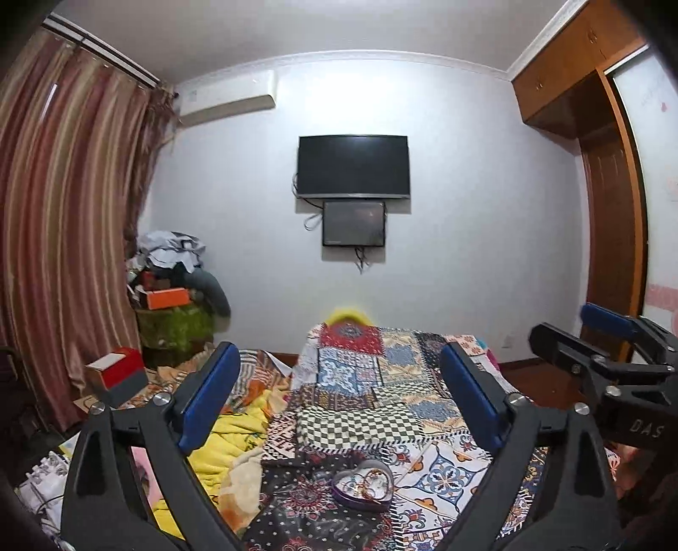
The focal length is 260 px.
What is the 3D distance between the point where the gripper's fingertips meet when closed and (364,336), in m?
0.898

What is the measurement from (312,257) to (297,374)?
1012 millimetres

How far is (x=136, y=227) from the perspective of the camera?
1.590 meters

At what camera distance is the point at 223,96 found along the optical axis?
1.497 meters

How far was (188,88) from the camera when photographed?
5.270ft

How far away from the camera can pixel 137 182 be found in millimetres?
1485

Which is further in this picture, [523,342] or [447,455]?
[523,342]

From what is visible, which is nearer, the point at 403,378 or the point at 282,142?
the point at 403,378

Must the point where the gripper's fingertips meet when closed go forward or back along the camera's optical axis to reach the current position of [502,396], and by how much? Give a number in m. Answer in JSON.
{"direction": "back", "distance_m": 0.053}

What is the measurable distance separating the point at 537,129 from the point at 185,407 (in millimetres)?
2575

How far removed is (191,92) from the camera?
1504mm

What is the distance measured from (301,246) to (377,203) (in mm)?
568

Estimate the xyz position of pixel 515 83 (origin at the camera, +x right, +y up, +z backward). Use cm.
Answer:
(151.2, 164.4, -140.5)

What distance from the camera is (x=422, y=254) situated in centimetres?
166.5

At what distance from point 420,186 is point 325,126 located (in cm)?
78.0

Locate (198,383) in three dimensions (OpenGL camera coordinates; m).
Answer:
(-0.058, -0.045, -0.089)

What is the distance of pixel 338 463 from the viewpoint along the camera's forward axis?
380 mm

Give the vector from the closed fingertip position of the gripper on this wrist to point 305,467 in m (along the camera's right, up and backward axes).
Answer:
(-0.060, -0.298, -0.222)

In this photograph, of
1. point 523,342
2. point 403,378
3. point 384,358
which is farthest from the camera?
point 523,342

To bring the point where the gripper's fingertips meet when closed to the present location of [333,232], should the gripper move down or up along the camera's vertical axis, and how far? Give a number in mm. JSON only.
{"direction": "up", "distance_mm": 289}

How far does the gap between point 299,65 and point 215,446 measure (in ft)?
7.641

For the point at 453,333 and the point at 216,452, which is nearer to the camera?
the point at 216,452

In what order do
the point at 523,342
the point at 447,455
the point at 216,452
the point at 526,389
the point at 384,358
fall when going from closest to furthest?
the point at 447,455 < the point at 216,452 < the point at 384,358 < the point at 526,389 < the point at 523,342

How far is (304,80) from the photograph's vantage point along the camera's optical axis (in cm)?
158.6

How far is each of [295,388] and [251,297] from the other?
1.146 m

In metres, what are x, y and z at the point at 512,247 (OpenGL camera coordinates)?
(1.269, 0.191, -1.614)

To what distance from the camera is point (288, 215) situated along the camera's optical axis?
169.4 cm
